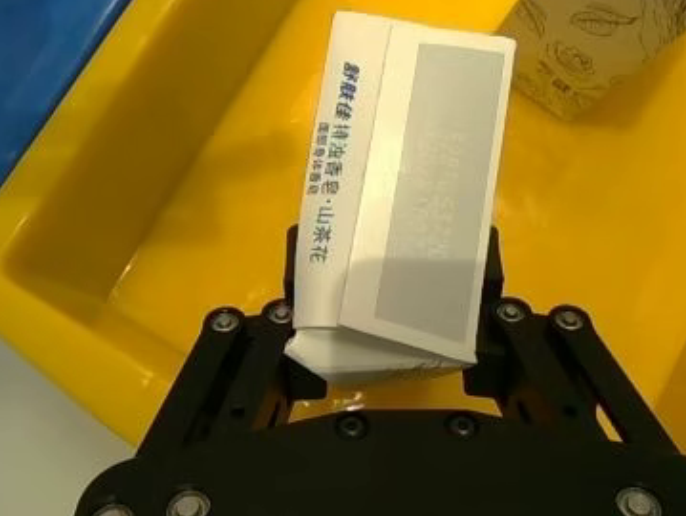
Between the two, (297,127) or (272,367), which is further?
(297,127)

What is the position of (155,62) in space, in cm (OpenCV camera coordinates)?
(-4.7, -4.9, 18.5)

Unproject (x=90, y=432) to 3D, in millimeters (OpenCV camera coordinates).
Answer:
(-73, 50, 219)

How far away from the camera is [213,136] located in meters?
0.232

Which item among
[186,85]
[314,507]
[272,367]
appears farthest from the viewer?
[186,85]

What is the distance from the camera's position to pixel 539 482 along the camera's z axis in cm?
11.5

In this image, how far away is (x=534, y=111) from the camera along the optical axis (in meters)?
0.231

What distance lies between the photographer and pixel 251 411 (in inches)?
5.59

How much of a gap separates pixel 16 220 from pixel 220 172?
0.237 ft

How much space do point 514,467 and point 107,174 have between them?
12.7cm

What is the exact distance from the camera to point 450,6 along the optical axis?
0.240 m

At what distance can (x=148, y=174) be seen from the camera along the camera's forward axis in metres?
0.210

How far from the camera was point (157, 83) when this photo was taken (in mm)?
190

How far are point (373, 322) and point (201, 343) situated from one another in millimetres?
35

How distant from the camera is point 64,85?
0.178m

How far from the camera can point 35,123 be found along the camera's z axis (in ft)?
0.580

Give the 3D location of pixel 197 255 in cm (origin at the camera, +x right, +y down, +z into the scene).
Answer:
(-4.4, -0.1, 22.7)

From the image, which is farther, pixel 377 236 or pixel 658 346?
pixel 658 346

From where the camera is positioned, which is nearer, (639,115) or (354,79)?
(354,79)

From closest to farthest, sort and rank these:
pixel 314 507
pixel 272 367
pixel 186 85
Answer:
pixel 314 507
pixel 272 367
pixel 186 85

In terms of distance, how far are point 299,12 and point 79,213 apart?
0.100 m

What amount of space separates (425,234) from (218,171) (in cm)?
9.9

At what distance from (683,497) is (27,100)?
0.161m
